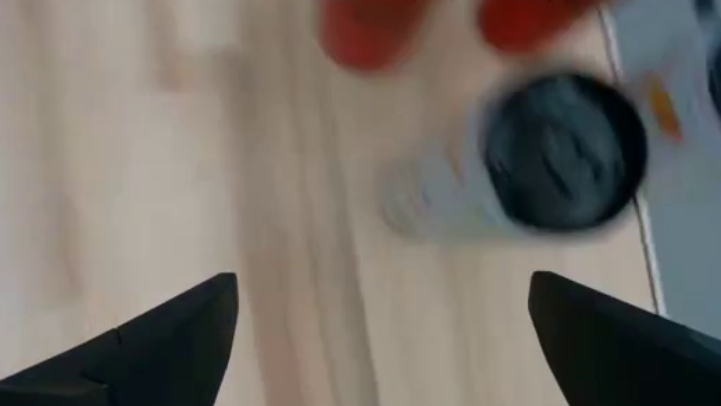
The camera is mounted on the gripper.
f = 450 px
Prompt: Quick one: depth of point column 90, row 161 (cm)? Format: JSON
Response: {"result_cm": 30}

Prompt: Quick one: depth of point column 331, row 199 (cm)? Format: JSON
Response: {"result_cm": 33}

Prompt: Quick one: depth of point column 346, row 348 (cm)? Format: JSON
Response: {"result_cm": 32}

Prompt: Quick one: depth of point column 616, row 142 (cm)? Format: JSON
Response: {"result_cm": 14}

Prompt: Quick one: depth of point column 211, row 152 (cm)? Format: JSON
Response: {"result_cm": 32}

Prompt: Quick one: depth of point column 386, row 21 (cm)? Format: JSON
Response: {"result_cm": 22}

